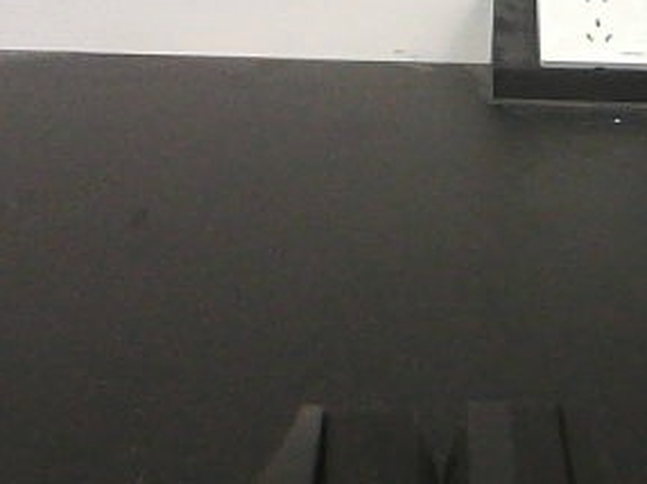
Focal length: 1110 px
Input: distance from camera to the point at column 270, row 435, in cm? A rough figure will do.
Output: 42
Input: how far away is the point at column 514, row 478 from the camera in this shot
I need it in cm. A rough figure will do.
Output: 10
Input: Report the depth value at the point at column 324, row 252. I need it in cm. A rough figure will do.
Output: 56
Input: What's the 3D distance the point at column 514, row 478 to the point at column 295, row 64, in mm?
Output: 758
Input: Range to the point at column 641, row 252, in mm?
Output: 549
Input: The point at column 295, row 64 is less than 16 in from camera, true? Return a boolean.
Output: False
